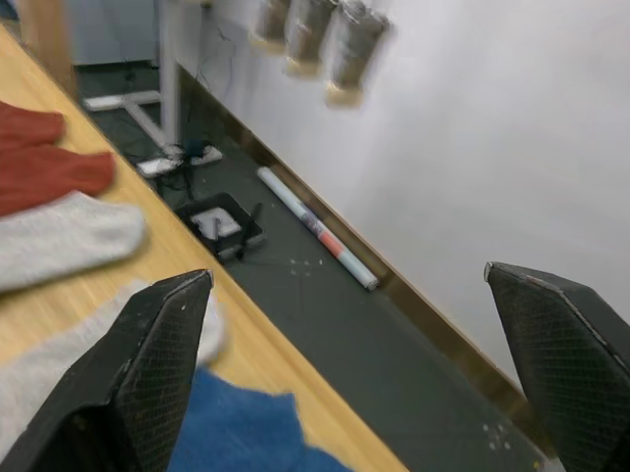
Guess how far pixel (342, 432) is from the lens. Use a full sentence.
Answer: Along the camera's viewing axis, pixel (342, 432) is 10.8 in out.
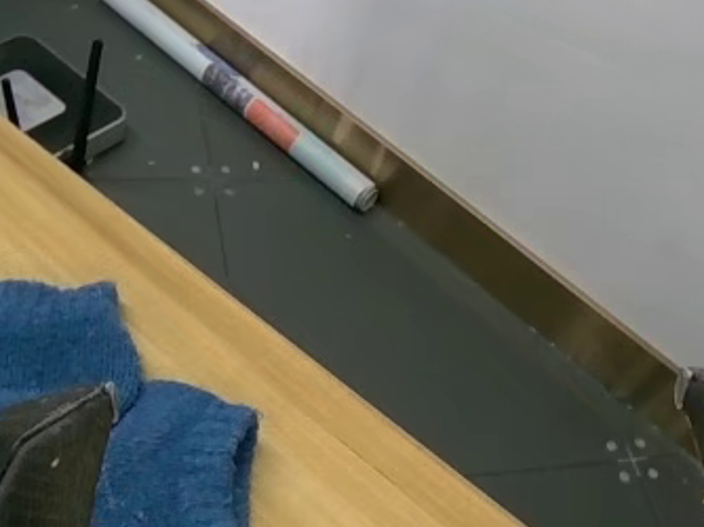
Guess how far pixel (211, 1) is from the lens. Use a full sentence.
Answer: Along the camera's viewing axis, pixel (211, 1) is 50.2 in out.
